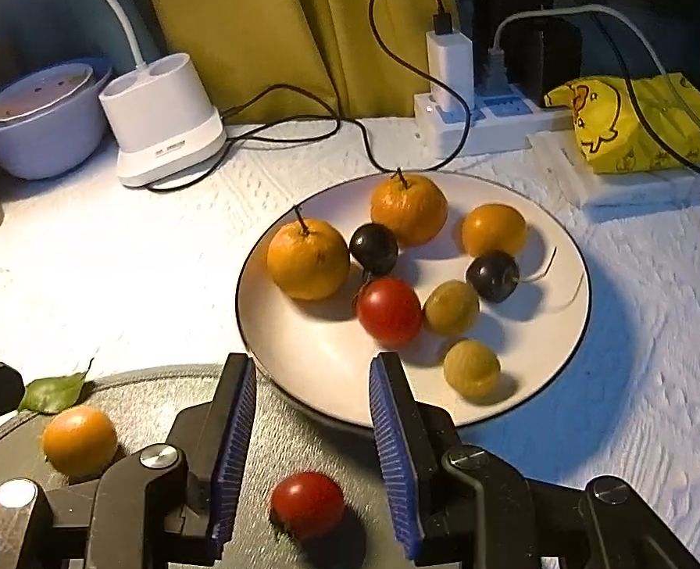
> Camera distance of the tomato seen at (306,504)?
0.163 metres.
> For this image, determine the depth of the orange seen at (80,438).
0.181 metres.
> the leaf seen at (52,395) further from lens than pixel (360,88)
No.
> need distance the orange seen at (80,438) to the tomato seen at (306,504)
0.104 metres.
